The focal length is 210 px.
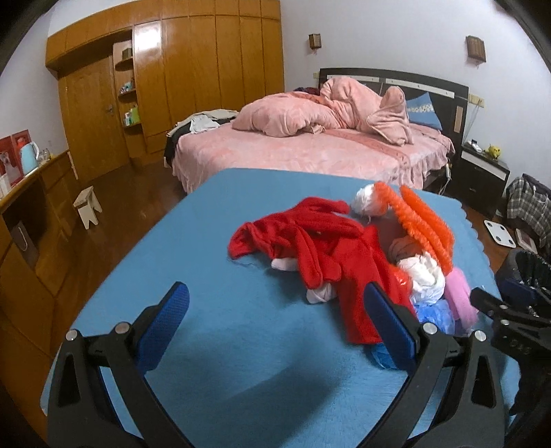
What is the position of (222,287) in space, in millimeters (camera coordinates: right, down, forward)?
(-61, 69, 225)

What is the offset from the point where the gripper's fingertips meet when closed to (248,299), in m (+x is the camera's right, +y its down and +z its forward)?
(-0.030, 0.041, 0.081)

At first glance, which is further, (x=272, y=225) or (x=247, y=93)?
(x=247, y=93)

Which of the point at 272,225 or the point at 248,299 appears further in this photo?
the point at 272,225

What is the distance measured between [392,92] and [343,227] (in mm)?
1106

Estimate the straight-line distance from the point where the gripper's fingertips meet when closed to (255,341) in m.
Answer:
0.084

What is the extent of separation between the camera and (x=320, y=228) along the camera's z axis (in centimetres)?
20.0

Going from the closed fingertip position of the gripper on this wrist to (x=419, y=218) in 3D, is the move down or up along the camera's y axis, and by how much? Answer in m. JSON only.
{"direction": "up", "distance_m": 0.044}

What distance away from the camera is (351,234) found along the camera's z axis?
183 mm

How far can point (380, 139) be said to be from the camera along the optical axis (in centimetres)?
95.8

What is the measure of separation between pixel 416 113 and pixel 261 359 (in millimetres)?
2100

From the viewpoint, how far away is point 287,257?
212mm

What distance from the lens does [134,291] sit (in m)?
0.214

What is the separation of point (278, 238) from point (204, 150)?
0.836 m

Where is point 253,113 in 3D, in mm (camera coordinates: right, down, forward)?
(-126, -600, 1012)

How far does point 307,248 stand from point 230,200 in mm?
240

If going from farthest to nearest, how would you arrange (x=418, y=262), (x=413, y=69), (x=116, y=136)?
(x=116, y=136)
(x=413, y=69)
(x=418, y=262)

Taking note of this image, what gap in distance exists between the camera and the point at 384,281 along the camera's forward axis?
0.504 ft

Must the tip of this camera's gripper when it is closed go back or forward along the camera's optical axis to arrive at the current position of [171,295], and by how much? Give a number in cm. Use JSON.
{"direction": "back", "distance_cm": 4.1}

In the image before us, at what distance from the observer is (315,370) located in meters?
0.146

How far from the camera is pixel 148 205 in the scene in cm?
155.3

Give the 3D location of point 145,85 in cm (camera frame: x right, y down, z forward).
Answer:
(-167.9, -179.5, 186.2)

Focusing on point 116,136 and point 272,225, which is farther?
point 116,136

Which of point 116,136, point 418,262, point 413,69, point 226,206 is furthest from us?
point 116,136

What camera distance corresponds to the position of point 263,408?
0.120 m

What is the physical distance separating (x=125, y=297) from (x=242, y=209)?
234 millimetres

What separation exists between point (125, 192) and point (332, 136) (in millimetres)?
2071
